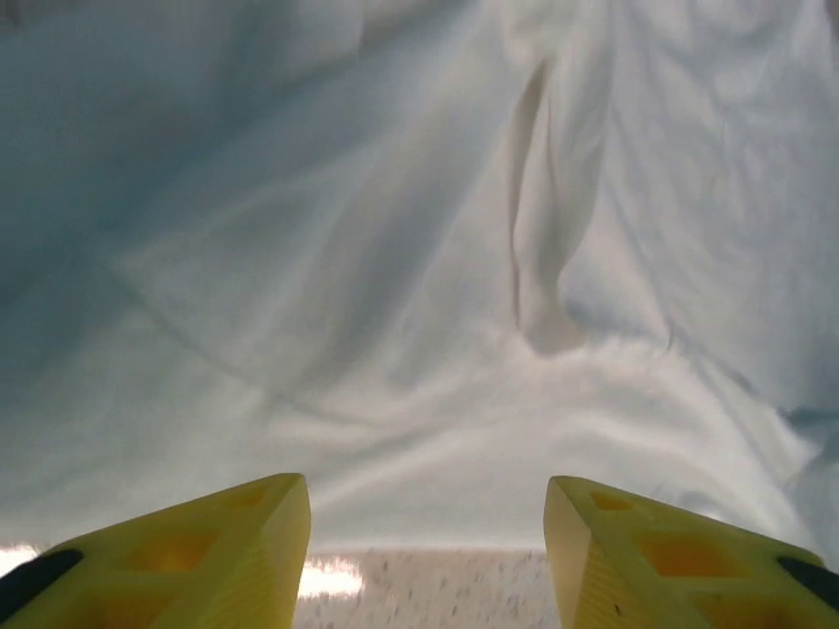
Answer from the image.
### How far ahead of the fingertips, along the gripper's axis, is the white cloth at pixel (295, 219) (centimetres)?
Approximately 7.4 cm

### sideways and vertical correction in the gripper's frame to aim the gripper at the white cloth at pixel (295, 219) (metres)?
Left 0.038 m / up 0.031 m

